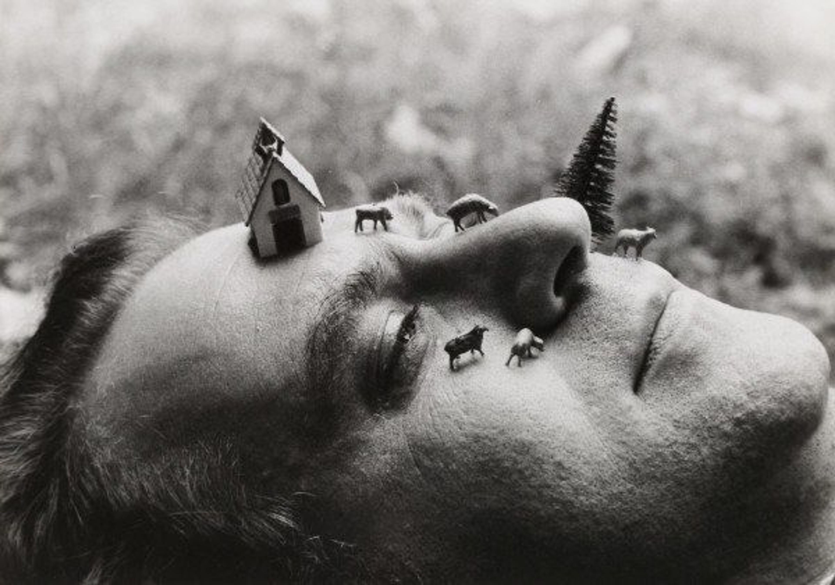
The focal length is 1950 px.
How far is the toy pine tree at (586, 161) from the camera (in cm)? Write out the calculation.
Opposite edges: (608, 98), (601, 243)
Real size ≈ 4.4 cm
Size in the image = sqrt((608 - 601)^2 + (243 - 98)^2) = 145 px
Depth = focal length * real size / size in the image = 1950 * 4.4 / 145 = 59.2 cm
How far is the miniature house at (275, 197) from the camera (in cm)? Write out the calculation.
Opposite edges: (260, 118), (300, 251)
Real size ≈ 3.9 cm
Size in the image = sqrt((300 - 260)^2 + (251 - 118)^2) = 139 px
Depth = focal length * real size / size in the image = 1950 * 3.9 / 139 = 54.7 cm
